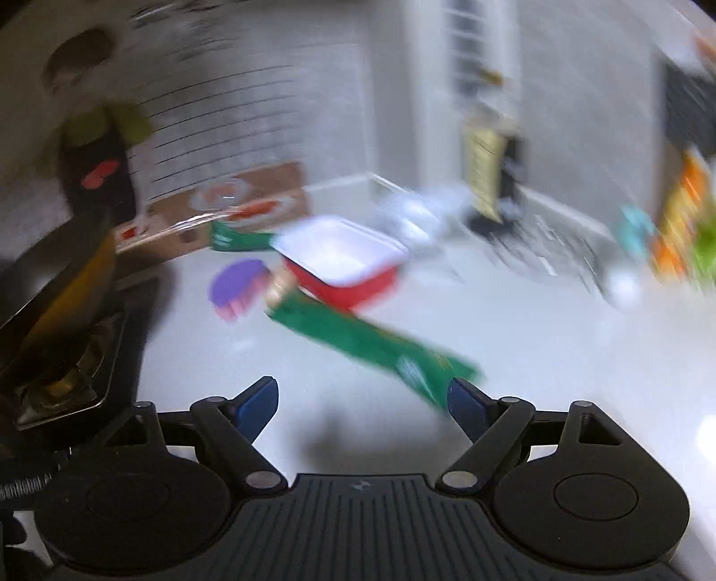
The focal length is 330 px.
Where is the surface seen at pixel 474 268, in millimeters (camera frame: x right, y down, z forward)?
(156, -49, 445)

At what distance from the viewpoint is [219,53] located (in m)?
0.416

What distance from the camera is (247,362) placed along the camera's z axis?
351mm

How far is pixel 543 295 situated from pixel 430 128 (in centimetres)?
29.6

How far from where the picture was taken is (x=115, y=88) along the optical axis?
1.201ft

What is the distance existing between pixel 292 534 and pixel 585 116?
54.8cm

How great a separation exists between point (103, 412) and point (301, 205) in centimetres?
50.8

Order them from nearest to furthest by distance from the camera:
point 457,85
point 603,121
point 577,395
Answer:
point 577,395 → point 603,121 → point 457,85

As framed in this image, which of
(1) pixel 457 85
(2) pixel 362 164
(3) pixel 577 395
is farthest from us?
(2) pixel 362 164

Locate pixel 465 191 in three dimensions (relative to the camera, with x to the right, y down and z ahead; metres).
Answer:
(0.135, -0.148, 0.408)

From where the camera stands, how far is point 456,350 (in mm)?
336

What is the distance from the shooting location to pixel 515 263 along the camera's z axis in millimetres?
445

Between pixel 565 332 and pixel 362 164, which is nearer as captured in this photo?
pixel 565 332

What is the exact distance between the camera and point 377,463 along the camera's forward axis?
0.250 metres

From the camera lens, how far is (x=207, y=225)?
0.581 metres

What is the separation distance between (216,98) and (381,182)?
35.6cm

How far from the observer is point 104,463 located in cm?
4.9

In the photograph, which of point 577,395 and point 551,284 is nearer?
point 577,395

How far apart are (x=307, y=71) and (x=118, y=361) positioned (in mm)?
570

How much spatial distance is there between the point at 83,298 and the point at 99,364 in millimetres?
137

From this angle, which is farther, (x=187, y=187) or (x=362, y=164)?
(x=362, y=164)

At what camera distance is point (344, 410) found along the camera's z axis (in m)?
0.295

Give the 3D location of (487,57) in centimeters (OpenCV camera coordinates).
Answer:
(20.0, -39.5, 39.8)
